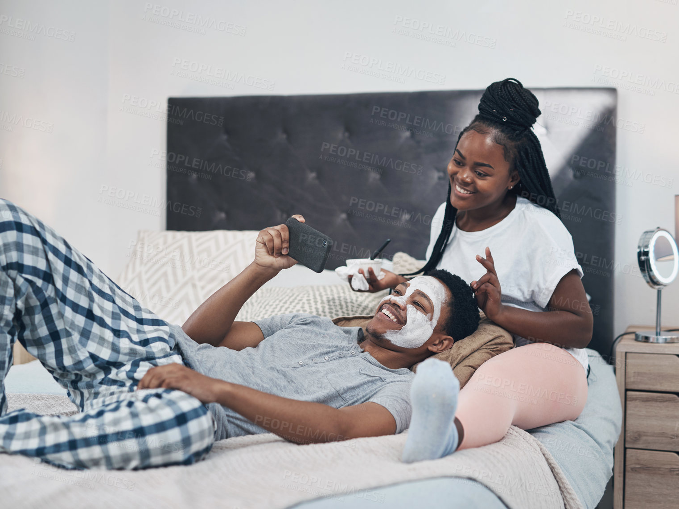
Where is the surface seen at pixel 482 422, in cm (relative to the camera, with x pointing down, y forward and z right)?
(33, 111, 28)

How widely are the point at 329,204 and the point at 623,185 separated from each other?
123 centimetres

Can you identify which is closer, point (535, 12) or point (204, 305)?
point (204, 305)

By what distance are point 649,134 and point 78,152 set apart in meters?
2.64

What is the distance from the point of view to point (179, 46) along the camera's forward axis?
9.37 ft

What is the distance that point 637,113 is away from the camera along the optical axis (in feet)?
7.51

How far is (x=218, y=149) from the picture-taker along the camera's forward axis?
8.94 ft

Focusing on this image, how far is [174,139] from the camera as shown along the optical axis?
2.80 metres

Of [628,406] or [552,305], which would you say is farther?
[628,406]

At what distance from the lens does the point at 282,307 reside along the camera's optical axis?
1.90m

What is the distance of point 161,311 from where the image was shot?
217 cm

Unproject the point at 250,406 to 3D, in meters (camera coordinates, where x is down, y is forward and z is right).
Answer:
(0.27, 1.03, -0.16)

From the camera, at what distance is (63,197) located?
2897mm

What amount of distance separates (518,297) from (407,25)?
1.50 metres

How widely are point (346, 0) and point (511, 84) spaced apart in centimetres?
129

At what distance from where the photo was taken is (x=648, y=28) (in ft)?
7.46

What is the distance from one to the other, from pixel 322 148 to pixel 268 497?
192 cm

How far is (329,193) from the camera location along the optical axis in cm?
256

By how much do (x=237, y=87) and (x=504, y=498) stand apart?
2.31 meters

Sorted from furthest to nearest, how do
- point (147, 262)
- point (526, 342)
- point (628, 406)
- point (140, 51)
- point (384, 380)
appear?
1. point (140, 51)
2. point (147, 262)
3. point (628, 406)
4. point (526, 342)
5. point (384, 380)

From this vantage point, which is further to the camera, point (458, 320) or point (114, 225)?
point (114, 225)

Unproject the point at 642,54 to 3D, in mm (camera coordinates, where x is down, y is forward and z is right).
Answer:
(-808, 2279, 1221)

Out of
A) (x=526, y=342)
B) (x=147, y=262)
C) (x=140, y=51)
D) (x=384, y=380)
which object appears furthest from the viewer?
(x=140, y=51)
